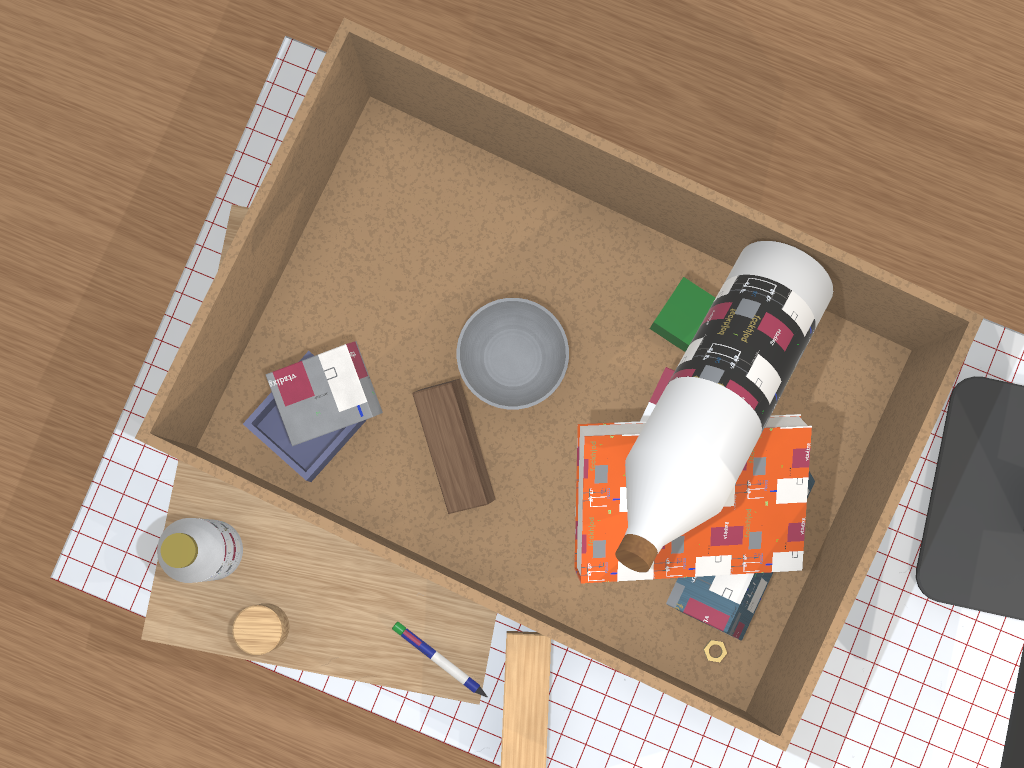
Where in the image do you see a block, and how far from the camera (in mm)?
(525, 700), 1622 mm

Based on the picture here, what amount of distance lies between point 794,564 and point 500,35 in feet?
3.419

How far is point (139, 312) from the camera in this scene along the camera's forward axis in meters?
2.316

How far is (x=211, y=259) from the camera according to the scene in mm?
1707

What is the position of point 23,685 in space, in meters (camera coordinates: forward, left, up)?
(2.271, 0.632, -0.390)

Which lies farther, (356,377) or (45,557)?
(45,557)

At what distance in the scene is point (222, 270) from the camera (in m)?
1.484

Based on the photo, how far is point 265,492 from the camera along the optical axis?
1466mm

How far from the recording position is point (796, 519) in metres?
1.546

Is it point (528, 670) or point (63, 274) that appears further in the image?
point (63, 274)

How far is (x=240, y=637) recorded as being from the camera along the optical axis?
1.616 metres

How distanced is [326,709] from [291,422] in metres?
0.740

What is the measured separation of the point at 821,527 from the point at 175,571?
0.608 meters

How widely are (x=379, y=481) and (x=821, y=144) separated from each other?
940 millimetres

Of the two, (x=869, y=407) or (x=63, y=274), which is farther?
(x=63, y=274)

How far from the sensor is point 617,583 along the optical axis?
1.674 metres

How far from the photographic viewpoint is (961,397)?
168.3 centimetres

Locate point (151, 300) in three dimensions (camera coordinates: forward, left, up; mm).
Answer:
(2317, 476, 110)
